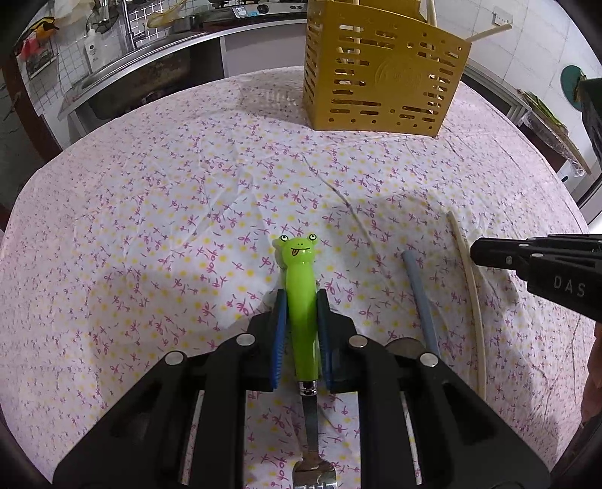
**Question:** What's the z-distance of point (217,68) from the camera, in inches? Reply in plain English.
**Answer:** The distance from the camera to point (217,68) is 27.3 in.

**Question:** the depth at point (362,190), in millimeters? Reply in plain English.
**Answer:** From the lens, point (362,190) is about 168 mm away.

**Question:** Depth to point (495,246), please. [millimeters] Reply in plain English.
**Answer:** The estimated depth of point (495,246) from the camera is 117 mm.

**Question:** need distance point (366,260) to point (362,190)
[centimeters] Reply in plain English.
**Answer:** The Euclidean distance from point (366,260) to point (362,190) measures 5.7 cm.

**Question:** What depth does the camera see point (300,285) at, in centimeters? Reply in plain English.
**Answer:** The range from the camera to point (300,285) is 11.7 cm.

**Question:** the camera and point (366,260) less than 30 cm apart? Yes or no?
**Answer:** yes

